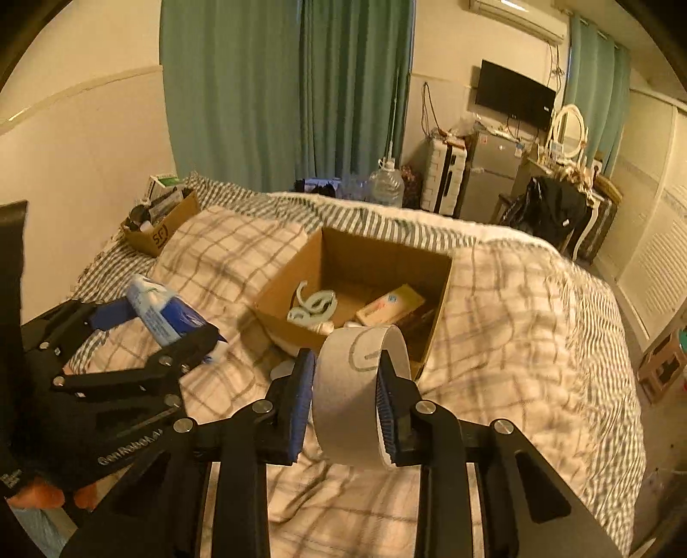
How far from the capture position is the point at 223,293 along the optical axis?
1.306 ft

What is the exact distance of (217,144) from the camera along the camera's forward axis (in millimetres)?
1078

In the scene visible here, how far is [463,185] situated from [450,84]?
90.3 cm

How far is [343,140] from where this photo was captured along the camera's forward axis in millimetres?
2132

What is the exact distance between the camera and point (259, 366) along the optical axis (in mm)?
352

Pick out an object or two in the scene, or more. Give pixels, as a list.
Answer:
- box [438, 300]

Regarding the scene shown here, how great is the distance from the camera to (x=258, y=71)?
1.158 metres

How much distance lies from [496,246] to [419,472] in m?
0.444

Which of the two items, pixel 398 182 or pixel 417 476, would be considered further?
pixel 398 182

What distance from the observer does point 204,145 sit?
0.990 metres

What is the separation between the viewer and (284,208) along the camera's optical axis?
638mm

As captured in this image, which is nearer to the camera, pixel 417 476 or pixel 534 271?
pixel 417 476

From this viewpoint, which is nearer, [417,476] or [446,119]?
[417,476]

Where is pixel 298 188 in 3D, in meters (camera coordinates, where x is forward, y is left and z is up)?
(2.216, 0.397, 0.880)

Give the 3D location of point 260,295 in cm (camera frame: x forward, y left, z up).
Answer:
(32.9, 10.6, -1.0)

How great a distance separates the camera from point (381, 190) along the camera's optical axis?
67.59 inches

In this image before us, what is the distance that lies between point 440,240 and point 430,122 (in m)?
1.874

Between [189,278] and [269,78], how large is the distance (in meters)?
1.675
